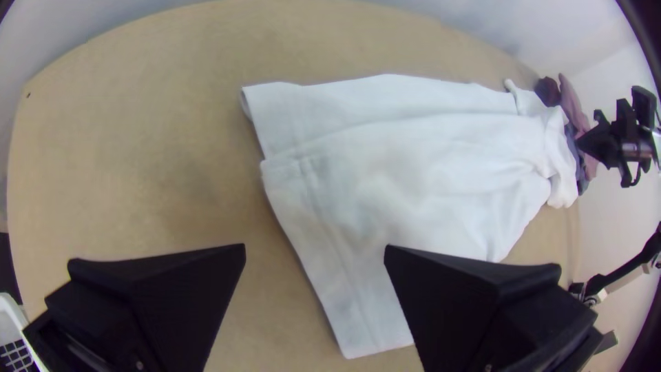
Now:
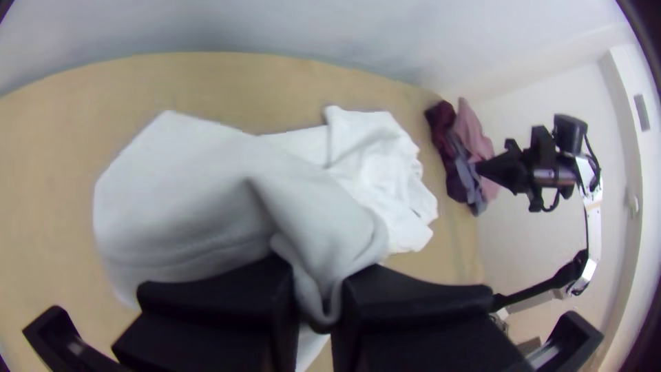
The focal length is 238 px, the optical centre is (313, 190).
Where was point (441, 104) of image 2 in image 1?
[546, 80]
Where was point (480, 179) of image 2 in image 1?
[584, 156]
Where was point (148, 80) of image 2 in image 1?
[318, 21]
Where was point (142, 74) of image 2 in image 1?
[307, 15]
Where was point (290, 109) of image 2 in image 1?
[459, 71]
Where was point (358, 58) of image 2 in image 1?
[477, 32]
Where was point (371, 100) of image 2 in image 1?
[503, 72]
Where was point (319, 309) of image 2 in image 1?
moved
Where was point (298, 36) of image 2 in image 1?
[436, 4]
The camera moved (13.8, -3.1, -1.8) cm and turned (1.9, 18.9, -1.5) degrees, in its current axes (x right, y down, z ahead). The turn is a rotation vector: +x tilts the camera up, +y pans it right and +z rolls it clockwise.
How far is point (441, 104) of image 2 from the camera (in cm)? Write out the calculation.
In image 1: (546, 80)
Lens distortion: too large to triangulate
Depth by eye ≈ 55.6 cm
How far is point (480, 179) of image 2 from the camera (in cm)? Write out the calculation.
In image 1: (584, 156)
Lens distortion: too large to triangulate
Depth by eye ≈ 55.4 cm
